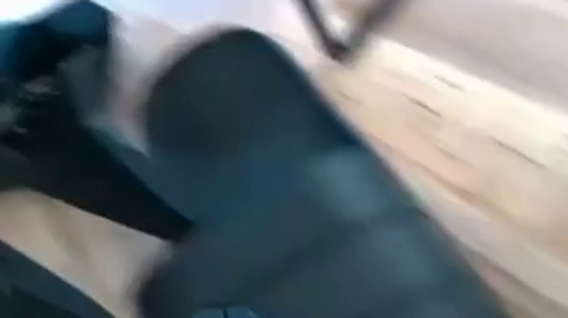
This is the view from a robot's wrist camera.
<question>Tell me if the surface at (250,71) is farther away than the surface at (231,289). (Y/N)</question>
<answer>Y</answer>
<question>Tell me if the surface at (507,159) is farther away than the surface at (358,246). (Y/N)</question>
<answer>Y</answer>
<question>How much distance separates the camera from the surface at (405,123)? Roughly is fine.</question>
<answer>261 mm</answer>
